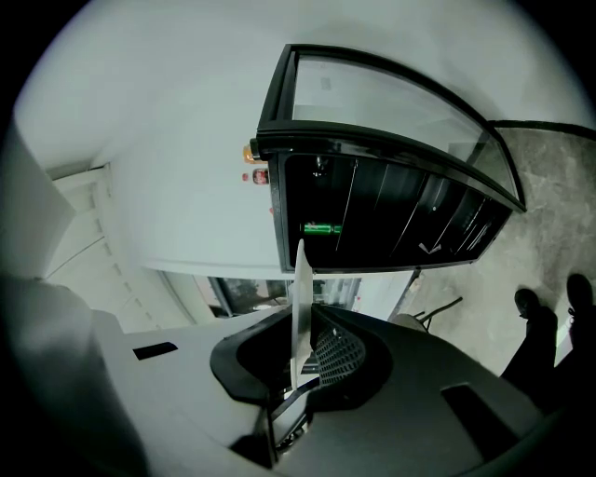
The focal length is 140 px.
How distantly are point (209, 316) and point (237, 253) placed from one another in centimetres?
132.8

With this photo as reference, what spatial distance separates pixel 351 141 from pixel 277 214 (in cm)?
20.3

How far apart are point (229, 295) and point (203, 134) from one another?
1480mm

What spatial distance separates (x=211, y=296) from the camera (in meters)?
1.357

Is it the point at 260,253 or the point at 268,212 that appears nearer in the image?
the point at 268,212

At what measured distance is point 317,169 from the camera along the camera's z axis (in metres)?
0.284

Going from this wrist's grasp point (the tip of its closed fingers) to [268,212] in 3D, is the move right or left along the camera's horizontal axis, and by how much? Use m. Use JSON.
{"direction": "left", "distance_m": 0.183}

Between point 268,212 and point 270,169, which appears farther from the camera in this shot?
point 268,212

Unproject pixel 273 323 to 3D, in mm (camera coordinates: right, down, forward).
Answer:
(-20, 53, 78)

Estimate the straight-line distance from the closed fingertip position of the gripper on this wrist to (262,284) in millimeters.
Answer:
1365

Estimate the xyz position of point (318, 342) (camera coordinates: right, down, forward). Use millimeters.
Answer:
(10, 82, 95)

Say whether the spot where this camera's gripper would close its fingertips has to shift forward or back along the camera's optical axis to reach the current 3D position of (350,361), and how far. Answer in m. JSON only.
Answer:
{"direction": "back", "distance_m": 0.043}

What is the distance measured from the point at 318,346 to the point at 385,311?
1.402m

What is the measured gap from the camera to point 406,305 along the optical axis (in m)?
1.043

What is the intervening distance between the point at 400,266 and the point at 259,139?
0.531 m

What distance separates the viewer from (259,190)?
65.4cm

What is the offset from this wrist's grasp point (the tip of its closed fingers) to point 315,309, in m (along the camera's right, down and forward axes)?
(0.014, 0.002, -0.007)

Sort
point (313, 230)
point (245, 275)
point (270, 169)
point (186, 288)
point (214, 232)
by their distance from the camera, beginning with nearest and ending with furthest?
point (270, 169)
point (313, 230)
point (214, 232)
point (245, 275)
point (186, 288)

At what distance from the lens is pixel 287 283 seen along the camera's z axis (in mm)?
1271

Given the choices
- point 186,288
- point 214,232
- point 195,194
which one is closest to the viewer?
point 195,194

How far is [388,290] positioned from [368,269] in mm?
799

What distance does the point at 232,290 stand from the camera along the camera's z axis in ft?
4.431

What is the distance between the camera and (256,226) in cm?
74.1

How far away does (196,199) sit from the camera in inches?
25.76

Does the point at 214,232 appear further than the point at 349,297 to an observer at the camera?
No

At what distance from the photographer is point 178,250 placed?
801 mm

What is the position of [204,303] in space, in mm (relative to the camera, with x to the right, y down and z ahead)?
(-1156, 755, 1328)
